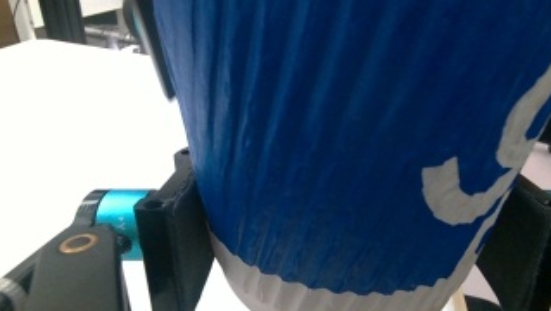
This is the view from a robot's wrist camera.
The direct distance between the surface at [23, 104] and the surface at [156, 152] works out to 0.164 m.
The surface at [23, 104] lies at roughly 0.388 m from the camera.
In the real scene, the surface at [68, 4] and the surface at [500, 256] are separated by 1.348 m, point to point.
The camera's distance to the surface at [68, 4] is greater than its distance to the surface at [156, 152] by 0.828 m.
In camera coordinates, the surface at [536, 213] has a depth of 0.073 m.
